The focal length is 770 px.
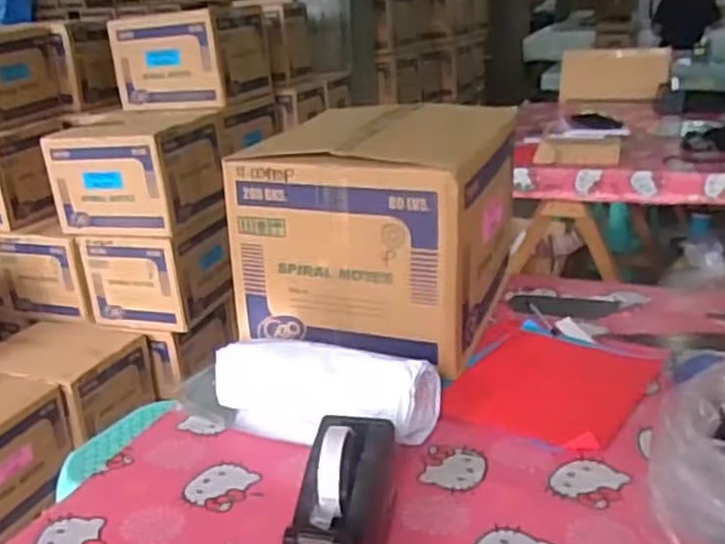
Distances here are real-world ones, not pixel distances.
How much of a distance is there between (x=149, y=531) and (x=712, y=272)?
2.09 meters

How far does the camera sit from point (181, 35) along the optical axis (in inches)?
104.35

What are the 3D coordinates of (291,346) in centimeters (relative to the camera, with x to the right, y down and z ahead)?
(-8.8, 9.2, 93.7)

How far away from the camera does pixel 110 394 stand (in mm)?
2247

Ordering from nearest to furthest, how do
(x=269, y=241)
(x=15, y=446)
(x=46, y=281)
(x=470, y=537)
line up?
1. (x=470, y=537)
2. (x=269, y=241)
3. (x=15, y=446)
4. (x=46, y=281)

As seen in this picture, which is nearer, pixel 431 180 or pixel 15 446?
pixel 431 180

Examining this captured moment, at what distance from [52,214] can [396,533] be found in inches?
85.83

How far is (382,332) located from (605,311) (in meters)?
0.43

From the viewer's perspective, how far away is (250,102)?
282.9cm

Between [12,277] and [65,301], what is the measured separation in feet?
0.96

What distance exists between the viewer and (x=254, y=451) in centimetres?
91.4

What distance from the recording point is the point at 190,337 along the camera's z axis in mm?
2503

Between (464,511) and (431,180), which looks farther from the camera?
(431,180)

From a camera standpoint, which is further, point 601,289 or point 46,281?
point 46,281

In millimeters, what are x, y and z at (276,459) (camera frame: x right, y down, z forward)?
(-101, 220, 890)

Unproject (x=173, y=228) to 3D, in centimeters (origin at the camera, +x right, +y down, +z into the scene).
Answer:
(-58.0, -13.3, 231.4)

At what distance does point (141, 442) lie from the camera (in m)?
0.94

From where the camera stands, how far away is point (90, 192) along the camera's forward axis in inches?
95.27

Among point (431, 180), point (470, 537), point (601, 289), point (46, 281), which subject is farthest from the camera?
point (46, 281)

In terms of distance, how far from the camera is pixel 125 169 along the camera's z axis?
7.535 ft

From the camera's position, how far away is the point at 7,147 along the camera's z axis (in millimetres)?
2597

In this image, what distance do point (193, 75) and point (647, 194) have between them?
5.001 ft

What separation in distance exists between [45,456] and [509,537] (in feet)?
5.46
